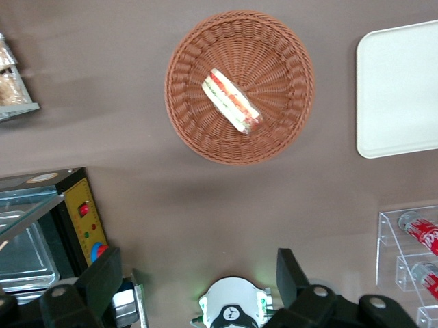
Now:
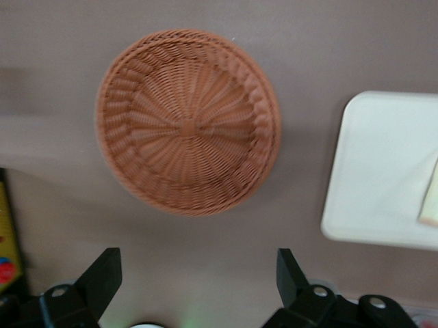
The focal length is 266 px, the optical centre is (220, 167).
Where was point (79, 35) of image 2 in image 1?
[136, 38]
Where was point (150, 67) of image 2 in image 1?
[200, 50]
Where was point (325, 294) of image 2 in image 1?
on the gripper
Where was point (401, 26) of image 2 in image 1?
out of view
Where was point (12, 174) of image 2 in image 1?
[91, 171]
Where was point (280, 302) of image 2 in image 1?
[335, 228]
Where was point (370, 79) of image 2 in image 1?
[372, 21]
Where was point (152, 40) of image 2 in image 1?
[203, 26]
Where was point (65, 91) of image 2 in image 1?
[129, 88]
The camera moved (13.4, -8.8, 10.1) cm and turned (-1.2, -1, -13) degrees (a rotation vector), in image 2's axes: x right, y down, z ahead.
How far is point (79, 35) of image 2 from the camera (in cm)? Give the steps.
Match in image 1: (136, 38)
Lens distortion: small
Corrected for the turn = (136, 38) rotated by (1.2, 1, 13) degrees = (172, 16)
Shift in x = 172 − 79 = 93 px
Pixels from centre = 172 − 220 = -48 px
Depth = (focal length × move right − pixels from centre × move ahead) / shift = (266 × 13.4 − (-48) × 10.1) / 93 = (3564.4 − (-484.8)) / 93 = 4049.2 / 93 = 43.5 cm
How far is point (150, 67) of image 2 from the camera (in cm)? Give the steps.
Match in image 1: (200, 50)
Lens distortion: small
Corrected for the turn = (200, 50) rotated by (1.2, 1, 13) degrees = (232, 42)
Shift in x = 232 − 150 = 82 px
Pixels from centre = 232 − 220 = 12 px
Depth = (focal length × move right − pixels from centre × move ahead) / shift = (266 × 13.4 − 12 × 10.1) / 82 = (3564.4 − 121.2) / 82 = 3443.2 / 82 = 42.0 cm
